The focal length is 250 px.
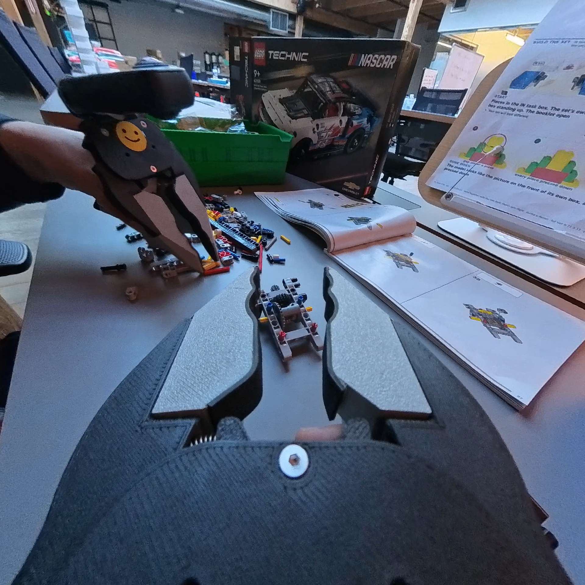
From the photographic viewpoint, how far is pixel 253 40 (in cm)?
57.2

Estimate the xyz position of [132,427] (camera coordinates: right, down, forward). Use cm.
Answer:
(-3.8, 3.2, 5.9)

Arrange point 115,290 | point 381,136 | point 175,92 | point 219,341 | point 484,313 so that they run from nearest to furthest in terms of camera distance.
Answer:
point 219,341 < point 175,92 < point 115,290 < point 484,313 < point 381,136

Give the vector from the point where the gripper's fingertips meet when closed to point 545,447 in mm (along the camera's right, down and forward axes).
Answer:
(188, 129, 29)

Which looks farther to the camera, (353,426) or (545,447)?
(545,447)

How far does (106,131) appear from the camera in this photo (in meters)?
0.213

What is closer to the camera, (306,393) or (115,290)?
(306,393)

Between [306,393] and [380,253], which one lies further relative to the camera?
[380,253]

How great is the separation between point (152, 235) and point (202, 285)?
0.231 ft

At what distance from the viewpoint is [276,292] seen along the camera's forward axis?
0.246m

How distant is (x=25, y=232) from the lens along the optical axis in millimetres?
1525

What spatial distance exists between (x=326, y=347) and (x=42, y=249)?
0.387 metres

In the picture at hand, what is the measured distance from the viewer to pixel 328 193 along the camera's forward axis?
57.5 centimetres

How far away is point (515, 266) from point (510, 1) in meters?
8.308

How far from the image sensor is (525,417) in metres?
0.199

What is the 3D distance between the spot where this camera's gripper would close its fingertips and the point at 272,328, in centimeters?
8.4

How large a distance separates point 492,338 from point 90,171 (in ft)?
1.434

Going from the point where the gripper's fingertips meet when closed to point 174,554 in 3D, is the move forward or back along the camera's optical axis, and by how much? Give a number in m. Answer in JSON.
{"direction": "back", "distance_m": 0.114}

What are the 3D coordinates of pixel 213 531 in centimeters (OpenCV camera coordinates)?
(-1.3, 4.0, 4.1)

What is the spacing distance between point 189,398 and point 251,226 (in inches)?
14.07

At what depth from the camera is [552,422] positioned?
198mm

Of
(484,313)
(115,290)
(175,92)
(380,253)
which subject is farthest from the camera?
(380,253)

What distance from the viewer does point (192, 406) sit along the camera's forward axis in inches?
2.51

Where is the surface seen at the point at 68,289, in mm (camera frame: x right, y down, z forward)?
(-230, -3, 252)

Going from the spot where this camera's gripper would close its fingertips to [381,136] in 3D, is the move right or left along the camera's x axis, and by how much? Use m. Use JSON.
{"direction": "right", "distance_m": 0.178}

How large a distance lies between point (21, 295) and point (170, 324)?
145.4cm

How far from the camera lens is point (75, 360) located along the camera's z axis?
0.638ft
